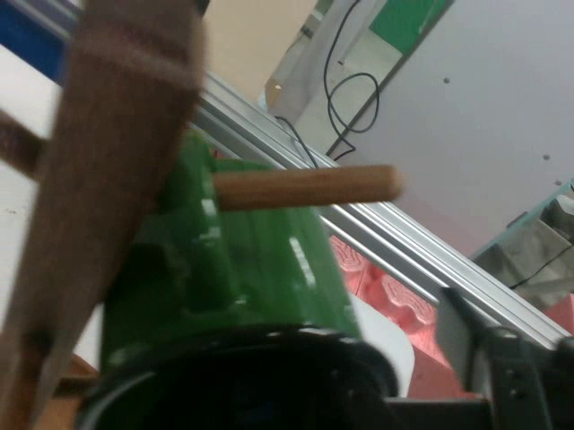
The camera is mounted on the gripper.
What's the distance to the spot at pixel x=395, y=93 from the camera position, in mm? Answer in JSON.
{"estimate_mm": 799}
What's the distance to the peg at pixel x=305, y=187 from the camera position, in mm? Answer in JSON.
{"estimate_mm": 126}
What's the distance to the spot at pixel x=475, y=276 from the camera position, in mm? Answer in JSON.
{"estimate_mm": 742}
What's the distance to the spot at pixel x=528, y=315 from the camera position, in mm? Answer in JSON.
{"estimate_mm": 751}
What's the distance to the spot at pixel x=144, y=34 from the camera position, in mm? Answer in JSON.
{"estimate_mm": 94}
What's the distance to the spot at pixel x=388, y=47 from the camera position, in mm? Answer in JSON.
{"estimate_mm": 2103}
